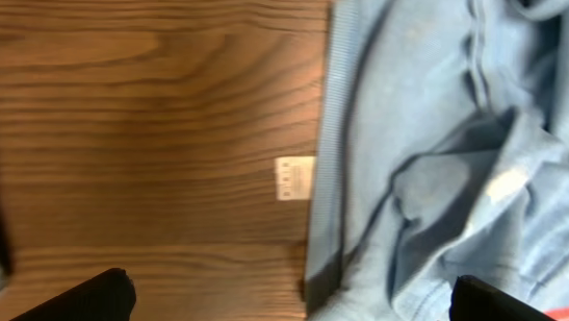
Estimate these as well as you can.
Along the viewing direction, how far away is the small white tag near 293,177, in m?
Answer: 0.20 metres
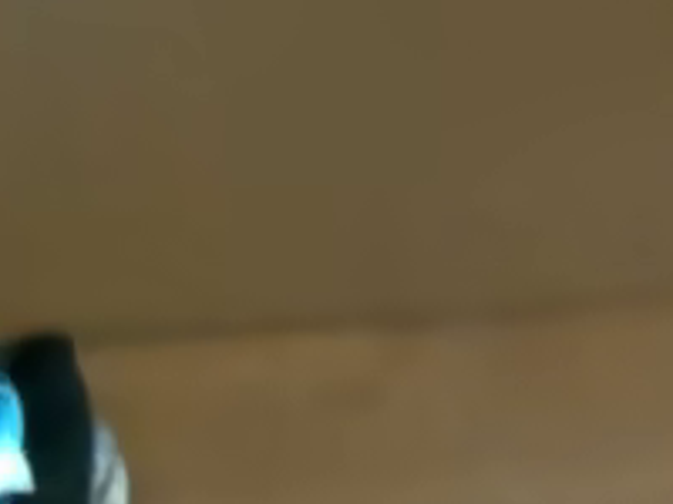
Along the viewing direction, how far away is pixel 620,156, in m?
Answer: 0.60 metres
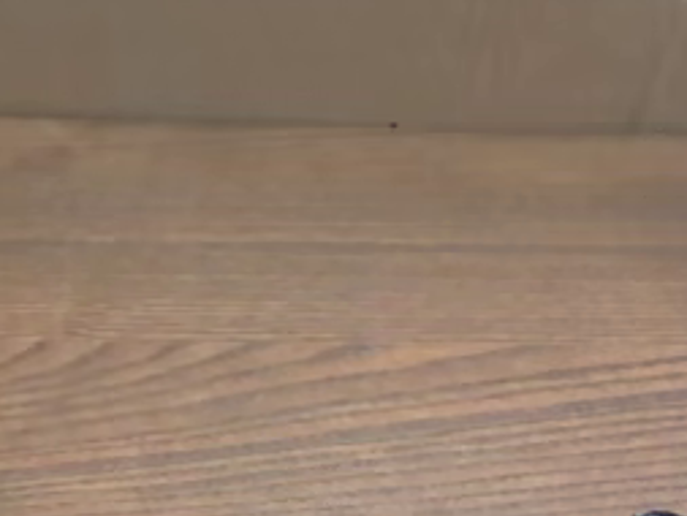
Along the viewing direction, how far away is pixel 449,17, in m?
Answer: 0.60 metres
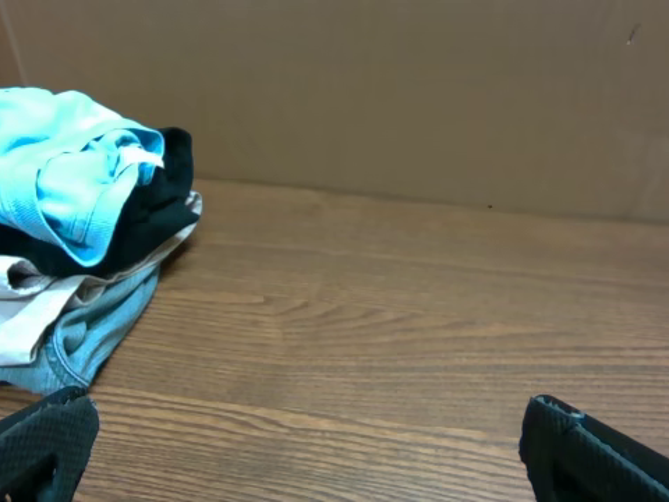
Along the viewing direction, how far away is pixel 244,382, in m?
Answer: 0.32 metres
